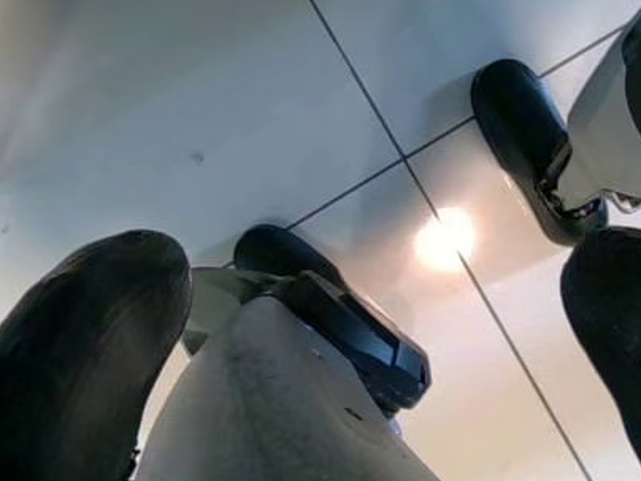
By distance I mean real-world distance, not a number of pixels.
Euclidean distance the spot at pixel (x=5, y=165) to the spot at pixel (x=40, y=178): 0.033 metres
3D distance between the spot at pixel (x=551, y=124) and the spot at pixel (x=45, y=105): 0.451 metres
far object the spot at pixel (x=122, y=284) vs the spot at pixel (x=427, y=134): the spot at pixel (x=427, y=134)
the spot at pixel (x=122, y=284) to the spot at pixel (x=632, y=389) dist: 0.068 metres
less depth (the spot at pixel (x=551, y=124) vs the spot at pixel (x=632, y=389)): the spot at pixel (x=632, y=389)
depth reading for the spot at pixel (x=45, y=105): 0.585 metres
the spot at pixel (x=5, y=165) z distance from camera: 0.591 metres
